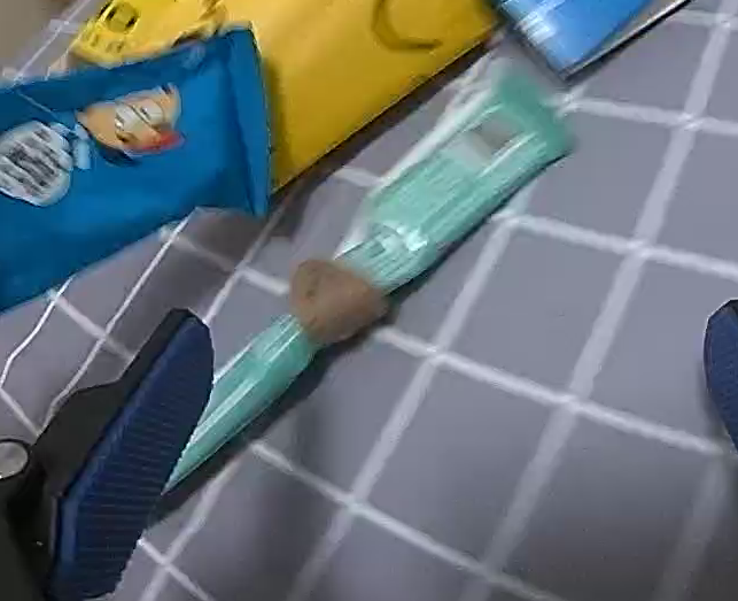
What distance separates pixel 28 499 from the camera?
2.95 inches

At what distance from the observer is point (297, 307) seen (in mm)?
156

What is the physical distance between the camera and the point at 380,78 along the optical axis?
18.3 centimetres

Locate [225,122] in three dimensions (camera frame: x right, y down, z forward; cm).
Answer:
(-3.5, -4.2, 16.6)

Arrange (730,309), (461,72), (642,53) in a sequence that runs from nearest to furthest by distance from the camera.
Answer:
(730,309) < (642,53) < (461,72)

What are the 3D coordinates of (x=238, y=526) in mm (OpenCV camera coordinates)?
(-31, 53, 157)

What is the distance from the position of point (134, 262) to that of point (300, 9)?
0.096m

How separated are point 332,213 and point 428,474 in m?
0.080

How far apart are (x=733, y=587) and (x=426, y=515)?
0.201 ft

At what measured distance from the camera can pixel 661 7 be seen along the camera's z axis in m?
0.172

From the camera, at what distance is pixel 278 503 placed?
15.5cm

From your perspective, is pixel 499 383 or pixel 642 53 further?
pixel 642 53

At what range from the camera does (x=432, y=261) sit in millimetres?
166

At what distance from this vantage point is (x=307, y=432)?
0.162 meters

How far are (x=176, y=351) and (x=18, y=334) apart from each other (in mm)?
152

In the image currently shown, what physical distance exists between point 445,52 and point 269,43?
1.94 inches

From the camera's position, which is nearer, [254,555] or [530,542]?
[530,542]

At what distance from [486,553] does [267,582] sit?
48 mm

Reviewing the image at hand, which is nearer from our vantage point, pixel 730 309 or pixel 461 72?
pixel 730 309

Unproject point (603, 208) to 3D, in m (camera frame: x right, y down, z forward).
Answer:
(0.054, -0.020, 0.157)

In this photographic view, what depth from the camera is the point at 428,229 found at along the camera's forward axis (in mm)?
164

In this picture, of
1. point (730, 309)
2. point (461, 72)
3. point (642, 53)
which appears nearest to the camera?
point (730, 309)

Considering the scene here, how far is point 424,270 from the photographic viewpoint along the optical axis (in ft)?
0.557
